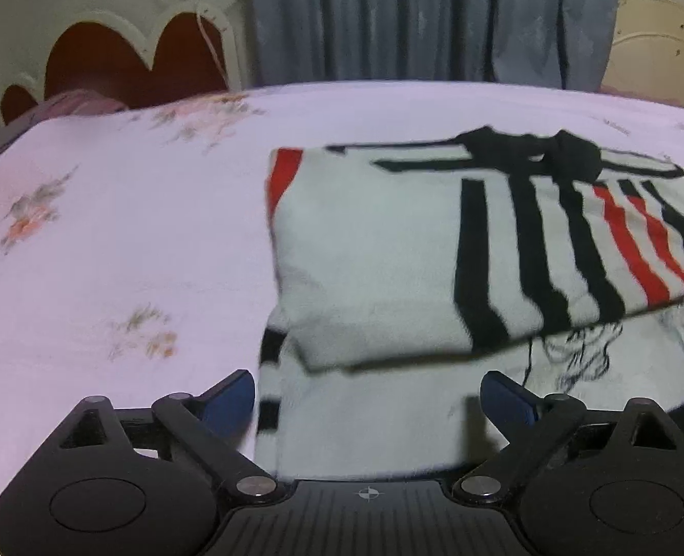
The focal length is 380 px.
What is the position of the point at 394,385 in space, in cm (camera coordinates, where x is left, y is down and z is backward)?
(-2.2, 4.5, -15.5)

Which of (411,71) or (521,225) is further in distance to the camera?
(411,71)

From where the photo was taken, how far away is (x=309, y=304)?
19.0cm

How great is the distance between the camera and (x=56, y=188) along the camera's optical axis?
13.93 inches

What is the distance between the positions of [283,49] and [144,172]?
129.8cm

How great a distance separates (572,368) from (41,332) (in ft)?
1.009

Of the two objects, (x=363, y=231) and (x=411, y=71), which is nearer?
(x=363, y=231)

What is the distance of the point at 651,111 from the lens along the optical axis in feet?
1.412

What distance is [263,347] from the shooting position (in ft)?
0.578

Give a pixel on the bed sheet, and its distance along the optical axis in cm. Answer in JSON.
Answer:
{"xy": [112, 236], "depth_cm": 27.0}

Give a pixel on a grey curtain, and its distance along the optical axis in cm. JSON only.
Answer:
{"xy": [420, 5], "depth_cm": 122.0}

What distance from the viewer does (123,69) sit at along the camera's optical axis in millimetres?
1349

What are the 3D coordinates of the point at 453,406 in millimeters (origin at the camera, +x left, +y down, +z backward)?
(-45, 52, -144)

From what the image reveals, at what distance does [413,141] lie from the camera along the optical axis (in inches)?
12.77

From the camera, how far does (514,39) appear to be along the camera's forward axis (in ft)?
3.970

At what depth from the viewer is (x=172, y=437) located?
8.0cm

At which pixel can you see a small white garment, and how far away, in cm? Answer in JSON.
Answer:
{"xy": [379, 256], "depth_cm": 21.1}

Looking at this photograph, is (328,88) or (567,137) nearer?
(567,137)

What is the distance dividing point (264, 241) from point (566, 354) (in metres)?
0.190

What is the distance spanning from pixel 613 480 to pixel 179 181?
1.191ft
